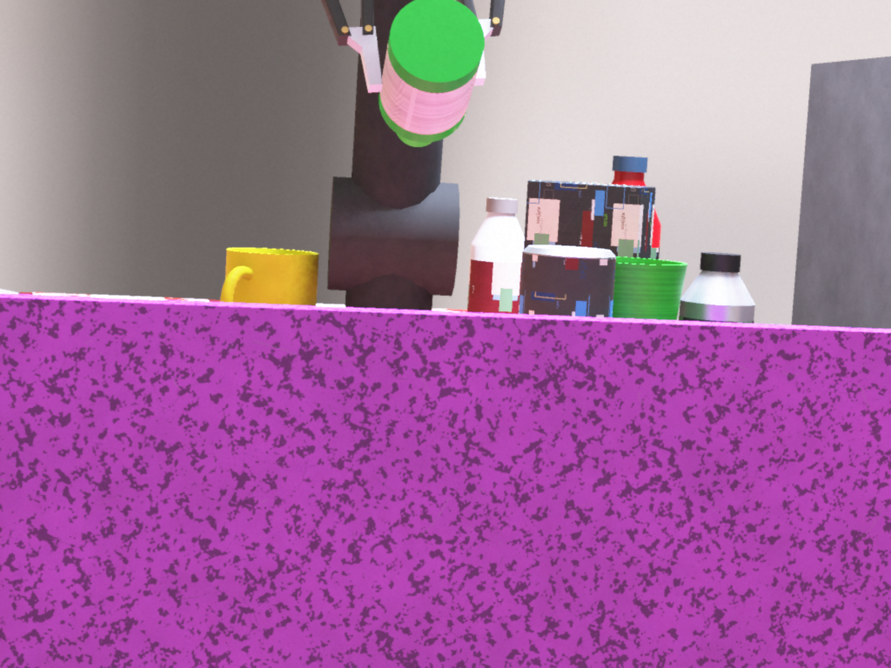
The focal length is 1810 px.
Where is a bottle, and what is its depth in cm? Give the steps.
Location: (430, 70)
Opposite edges: (385, 64), (474, 81)
Apparent size = sqrt((474 - 385)^2 + (81 - 64)^2) = 91 px
True size ≈ 5.6 cm
Depth = focal length * true size / apparent size = 1810 * 5.6 / 91 = 111.4 cm
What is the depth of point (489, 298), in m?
1.689
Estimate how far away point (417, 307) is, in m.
1.480
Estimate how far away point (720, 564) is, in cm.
90.7
